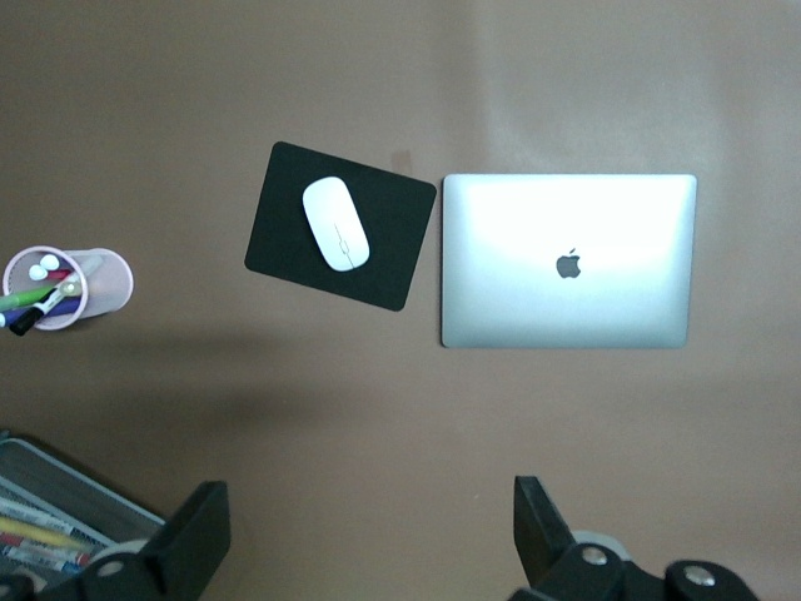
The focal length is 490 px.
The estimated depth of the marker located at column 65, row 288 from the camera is 51 cm.
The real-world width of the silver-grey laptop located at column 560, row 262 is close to 21 cm.
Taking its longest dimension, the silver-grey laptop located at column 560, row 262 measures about 30 cm.
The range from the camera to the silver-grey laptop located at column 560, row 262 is 59 cm.
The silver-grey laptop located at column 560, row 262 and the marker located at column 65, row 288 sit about 55 cm from each other.
